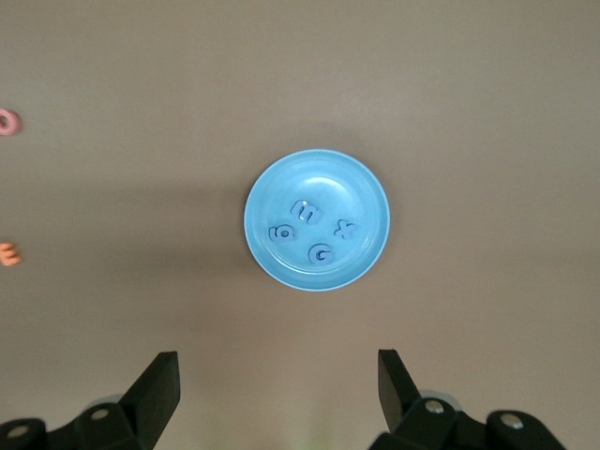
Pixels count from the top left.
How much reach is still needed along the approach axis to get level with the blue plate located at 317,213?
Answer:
about 35.2 cm
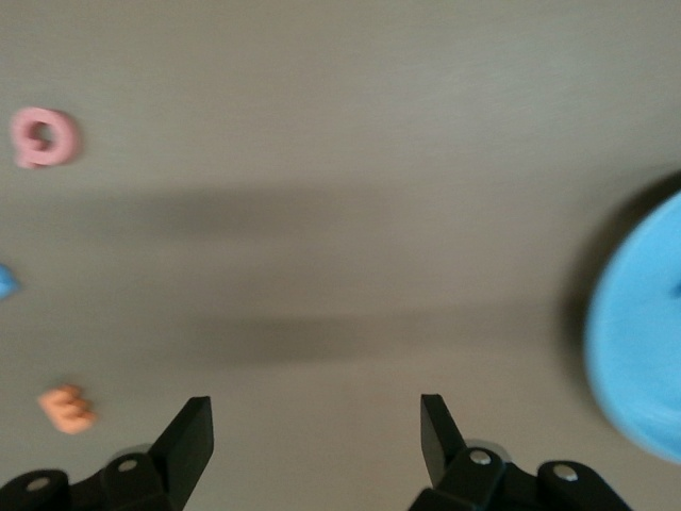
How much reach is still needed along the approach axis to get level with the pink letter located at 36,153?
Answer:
about 9.3 cm
